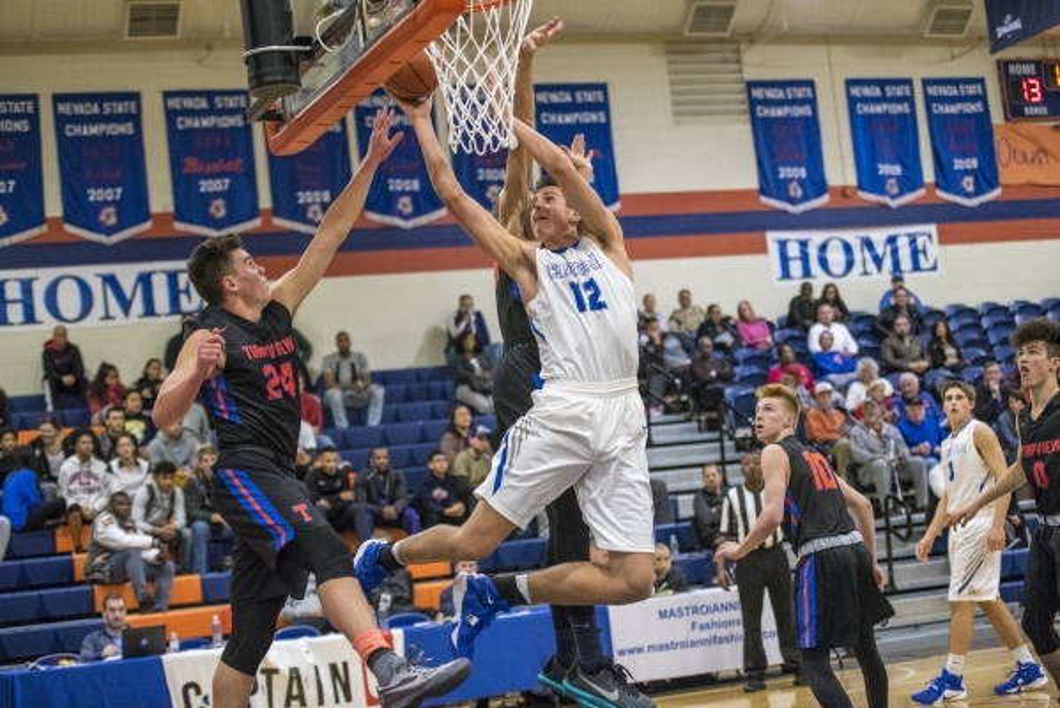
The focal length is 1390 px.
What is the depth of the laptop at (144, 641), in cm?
1026.6
